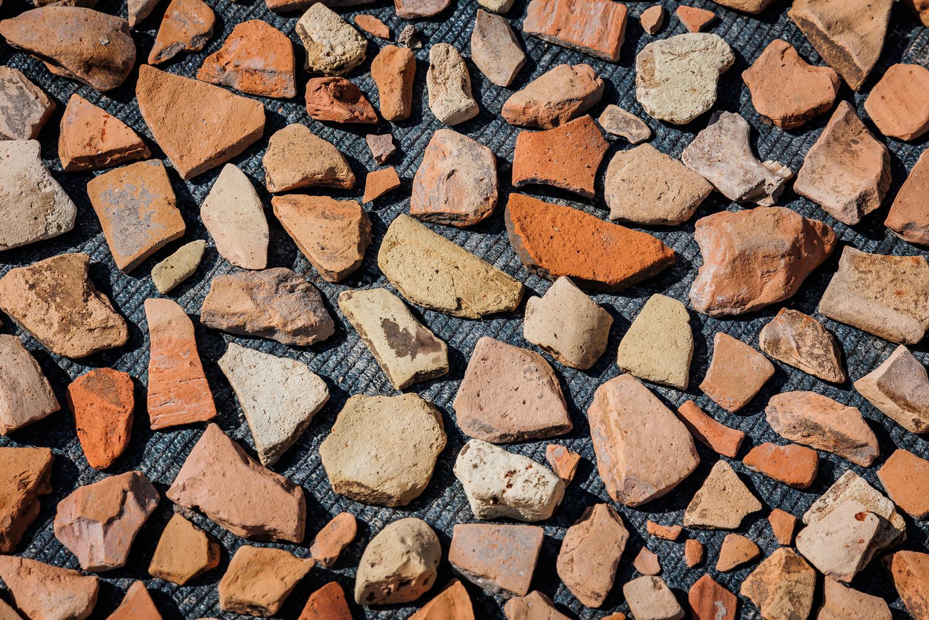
Prompt: Guess how far the clay tile fragment @ [580, 245] is from the lens. Answer in mm. Just the number.
Response: 486

Prompt: Length of the clay tile fragment @ [580, 245]? Answer in mm. Just the number.
Response: 82

